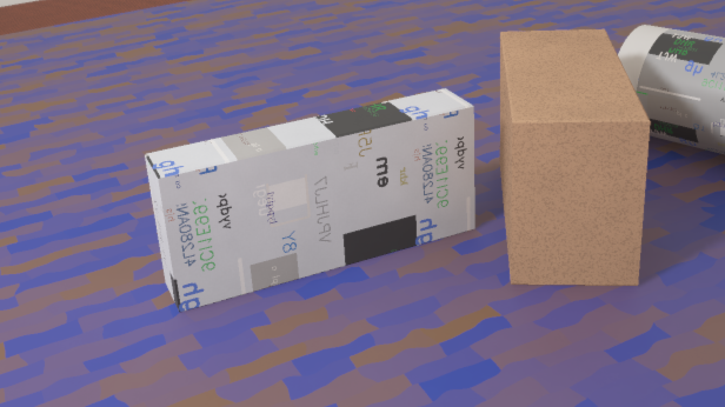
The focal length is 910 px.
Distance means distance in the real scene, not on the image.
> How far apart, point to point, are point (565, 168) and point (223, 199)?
Approximately 13.2 centimeters.
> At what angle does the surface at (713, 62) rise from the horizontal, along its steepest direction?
Approximately 37 deg.
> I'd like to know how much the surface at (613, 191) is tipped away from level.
Approximately 90 deg.
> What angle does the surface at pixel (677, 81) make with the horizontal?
Approximately 64 deg.
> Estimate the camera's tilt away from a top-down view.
Approximately 62 deg.
